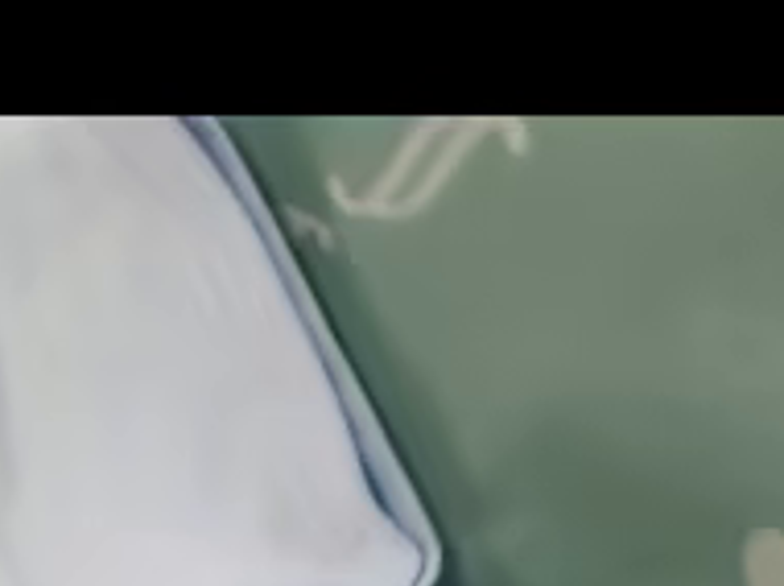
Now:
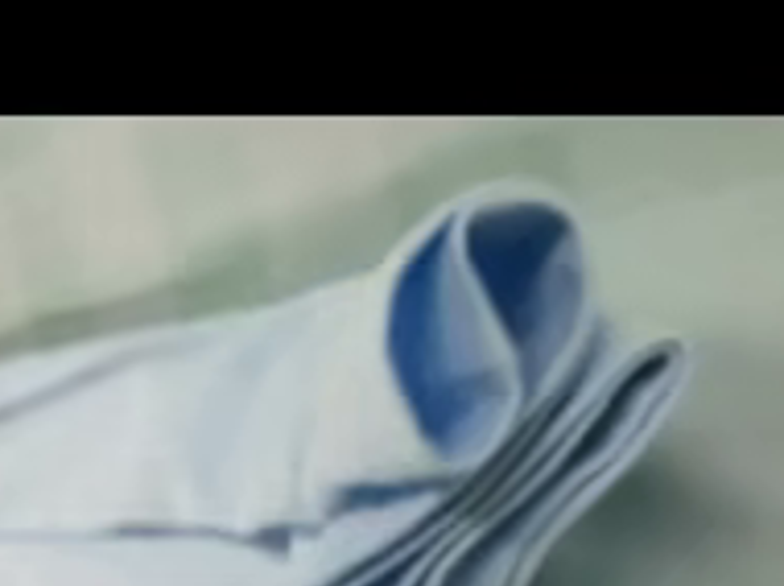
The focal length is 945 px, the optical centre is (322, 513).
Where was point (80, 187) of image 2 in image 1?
out of view
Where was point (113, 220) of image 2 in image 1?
out of view
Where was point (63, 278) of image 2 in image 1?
out of view
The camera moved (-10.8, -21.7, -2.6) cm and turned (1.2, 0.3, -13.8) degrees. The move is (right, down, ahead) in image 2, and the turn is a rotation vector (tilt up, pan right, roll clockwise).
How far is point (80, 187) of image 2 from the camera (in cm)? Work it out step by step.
Same point in image 1: out of view, so can't triangulate
Estimated depth: about 25.9 cm
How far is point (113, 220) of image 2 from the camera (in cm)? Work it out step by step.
Same point in image 1: out of view, so can't triangulate
Estimated depth: about 25.3 cm
